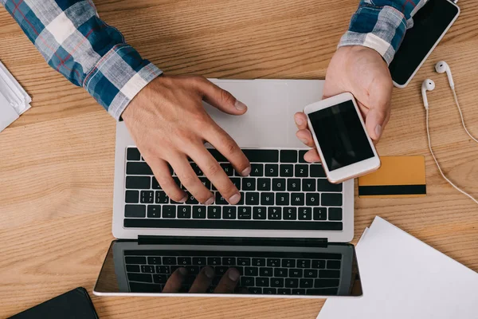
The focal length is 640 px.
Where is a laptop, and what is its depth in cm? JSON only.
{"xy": [246, 232], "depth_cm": 79.9}
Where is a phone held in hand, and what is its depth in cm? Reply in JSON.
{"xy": [342, 138], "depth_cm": 77.3}
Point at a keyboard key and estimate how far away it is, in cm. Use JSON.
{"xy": [261, 155], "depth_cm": 80.6}
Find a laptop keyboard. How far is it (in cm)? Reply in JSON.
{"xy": [259, 191], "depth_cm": 80.3}
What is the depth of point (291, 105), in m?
0.825
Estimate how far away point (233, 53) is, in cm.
84.7
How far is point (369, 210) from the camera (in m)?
0.822
